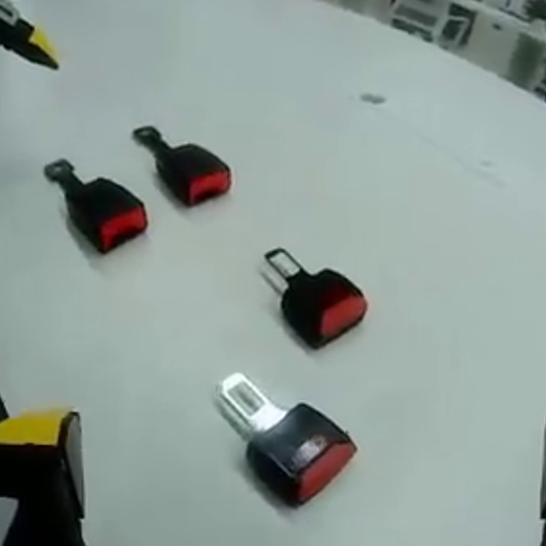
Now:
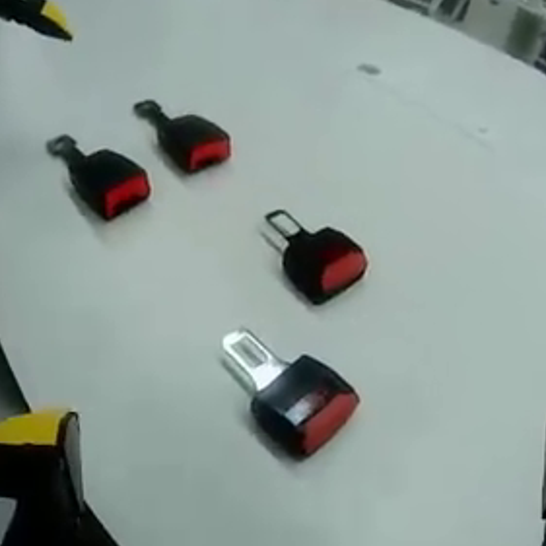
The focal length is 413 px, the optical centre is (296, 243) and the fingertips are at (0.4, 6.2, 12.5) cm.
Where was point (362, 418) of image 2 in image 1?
[358, 466]
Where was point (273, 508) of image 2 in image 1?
out of view
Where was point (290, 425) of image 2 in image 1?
[285, 473]
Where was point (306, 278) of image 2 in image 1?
[304, 323]
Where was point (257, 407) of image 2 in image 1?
[253, 454]
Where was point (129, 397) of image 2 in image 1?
[127, 435]
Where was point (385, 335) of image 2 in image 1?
[383, 379]
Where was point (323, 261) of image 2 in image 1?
[322, 305]
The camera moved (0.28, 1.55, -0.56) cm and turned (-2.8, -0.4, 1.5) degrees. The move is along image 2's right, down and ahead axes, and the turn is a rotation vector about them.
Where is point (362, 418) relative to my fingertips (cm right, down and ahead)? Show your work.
In image 1: (358, 466)
Lens distortion: too large to triangulate
Estimated depth ~ 24.3 cm
Right of the camera ~ 4.2 cm
Down from the camera ~ 11.2 cm
Offset = (right, down, depth) - fingertips = (4.2, 11.2, 24.3) - (0.4, 6.2, 12.5) = (3.8, 5.0, 11.8) cm
Would the fingertips close on that exact spot? no
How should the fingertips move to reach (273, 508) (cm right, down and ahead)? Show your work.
In image 1: out of view, so can't triangulate
Estimated depth ~ 19.5 cm
Right of the camera ~ -1.3 cm
Down from the camera ~ 14.8 cm
Offset = (right, down, depth) - fingertips = (-1.3, 14.8, 19.5) - (0.4, 6.2, 12.5) = (-1.7, 8.6, 7.0) cm
Would the fingertips close on that exact spot? no
